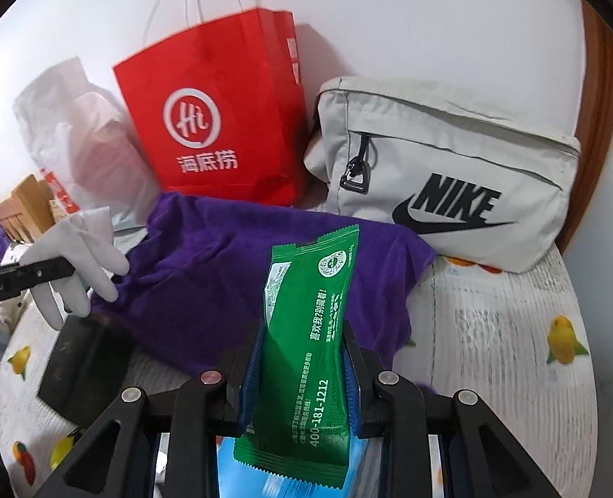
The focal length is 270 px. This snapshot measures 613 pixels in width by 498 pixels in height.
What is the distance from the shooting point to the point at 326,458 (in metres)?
0.068

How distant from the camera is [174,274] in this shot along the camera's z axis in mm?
308

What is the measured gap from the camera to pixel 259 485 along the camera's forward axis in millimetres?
109

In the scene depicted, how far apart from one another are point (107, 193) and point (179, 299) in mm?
231

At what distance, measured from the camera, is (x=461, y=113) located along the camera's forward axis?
211 mm

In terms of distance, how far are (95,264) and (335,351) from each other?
0.701ft

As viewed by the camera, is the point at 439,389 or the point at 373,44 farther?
the point at 373,44

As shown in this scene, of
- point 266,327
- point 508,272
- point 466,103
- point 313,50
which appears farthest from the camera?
point 313,50

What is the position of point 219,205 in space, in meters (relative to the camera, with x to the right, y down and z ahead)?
(-0.118, -0.060, 0.349)

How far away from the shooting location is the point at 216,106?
27.0cm

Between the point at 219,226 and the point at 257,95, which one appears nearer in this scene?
the point at 257,95

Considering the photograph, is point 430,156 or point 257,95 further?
point 257,95

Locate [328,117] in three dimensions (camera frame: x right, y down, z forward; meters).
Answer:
(0.025, -0.146, 0.273)

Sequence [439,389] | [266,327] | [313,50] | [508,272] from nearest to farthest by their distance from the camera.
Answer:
[266,327]
[439,389]
[508,272]
[313,50]

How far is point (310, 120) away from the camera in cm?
36.7

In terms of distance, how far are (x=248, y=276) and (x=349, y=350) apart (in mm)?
222

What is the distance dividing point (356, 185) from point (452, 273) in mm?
148

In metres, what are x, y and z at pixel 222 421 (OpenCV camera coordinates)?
(-0.023, 0.047, 0.059)

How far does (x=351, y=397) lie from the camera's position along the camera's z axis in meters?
0.075

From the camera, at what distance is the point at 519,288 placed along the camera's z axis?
0.800 feet

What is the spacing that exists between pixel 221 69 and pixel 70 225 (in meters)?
0.222

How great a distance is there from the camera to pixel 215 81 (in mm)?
247

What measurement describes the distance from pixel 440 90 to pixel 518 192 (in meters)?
0.141
